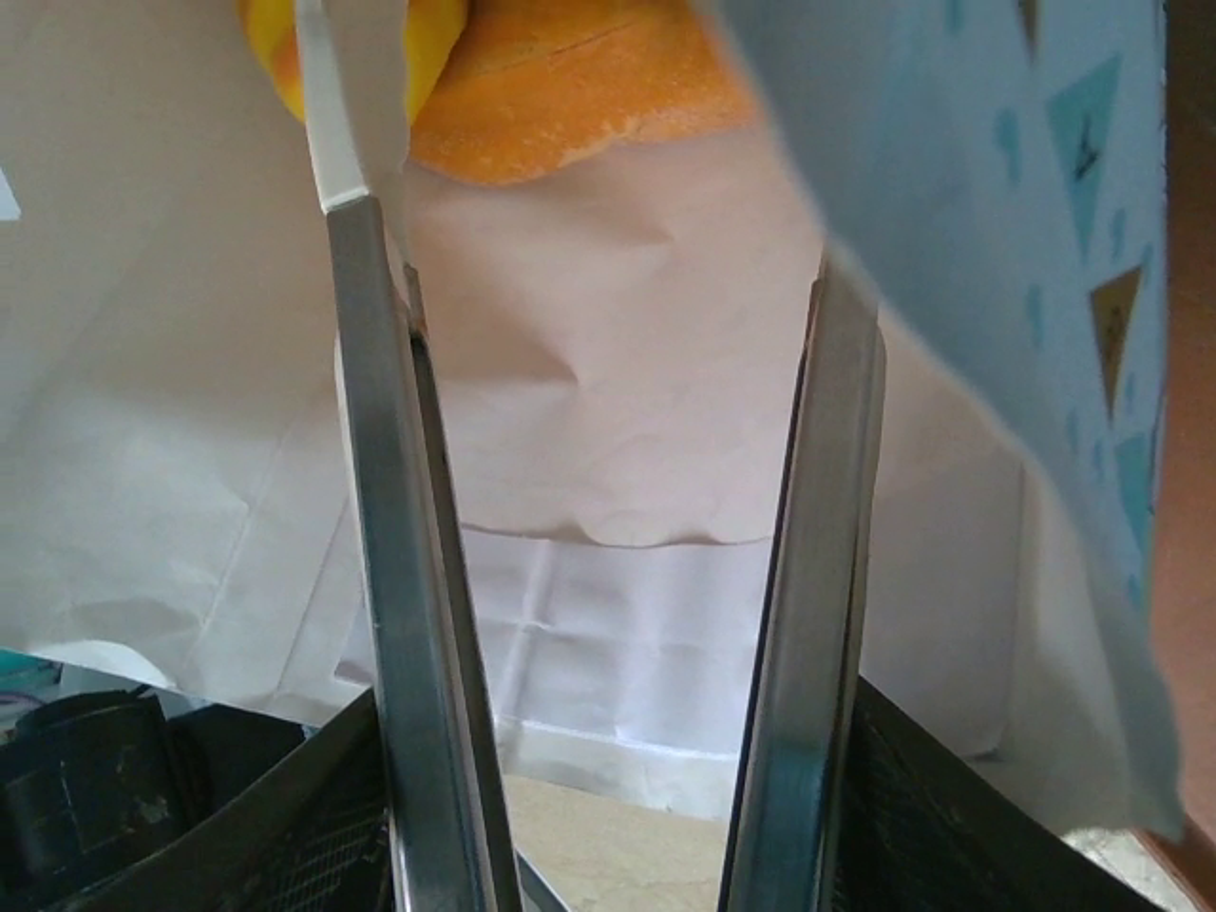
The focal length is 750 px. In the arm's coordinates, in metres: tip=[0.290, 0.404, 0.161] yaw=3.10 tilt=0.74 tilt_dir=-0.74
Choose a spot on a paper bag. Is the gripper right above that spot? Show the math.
Paper bag: pixel (627, 420)
Where the gripper would land: (619, 705)
Error right in the picture ≈ -0.080 m
Error up in the picture ≈ 0.038 m
Picture right, in the arm's axes = (cos(yaw), sin(yaw)) = (cos(3.10), sin(3.10)) = (-0.999, 0.042)
Picture up, in the arm's axes = (-sin(yaw), cos(yaw)) = (-0.042, -0.999)
Move = error right × picture right + error up × picture up = -0.080 × (-0.999, 0.042) + 0.038 × (-0.042, -0.999) = (0.078, -0.041) m
Target = tip + move = (0.290, 0.404) + (0.078, -0.041) = (0.368, 0.363) m
Length of the move = √(0.078² + (-0.041)²) = 0.088 m
Lined up (within 0.02 m)? 0.088 ≥ 0.02, so no
